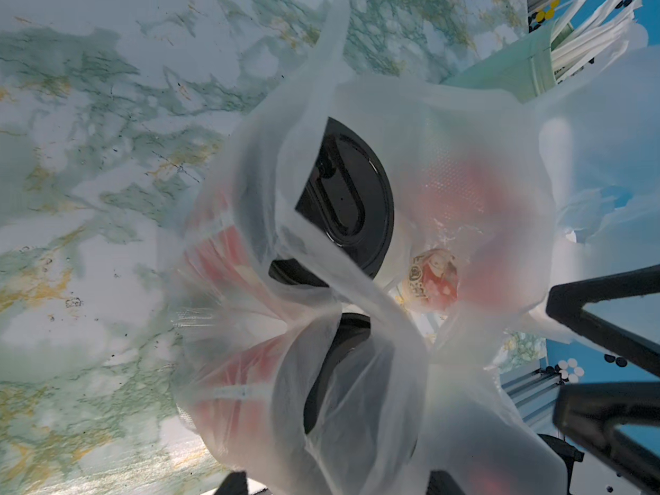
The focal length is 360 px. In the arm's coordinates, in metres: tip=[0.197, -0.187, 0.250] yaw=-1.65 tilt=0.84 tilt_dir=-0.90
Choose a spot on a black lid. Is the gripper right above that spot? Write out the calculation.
Black lid: at (344, 201)
Going straight down, the gripper lands at: (140, 377)
Gap right in the picture ≈ 0.050 m
Gap up in the picture ≈ 0.096 m
Picture right, in the arm's axes = (cos(yaw), sin(yaw)) = (cos(-1.65), sin(-1.65)) = (-0.079, -0.997)
Picture up, in the arm's axes = (-sin(yaw), cos(yaw)) = (0.997, -0.079)
Move = gap right × picture right + gap up × picture up = 0.050 × (-0.079, -0.997) + 0.096 × (0.997, -0.079) = (0.092, -0.057) m
Target = tip + move = (0.197, -0.187) + (0.092, -0.057) = (0.289, -0.244) m
Distance to move = √(0.092² + (-0.057)²) = 0.108 m
Lined up (within 0.02 m)? 0.108 ≥ 0.02, so no
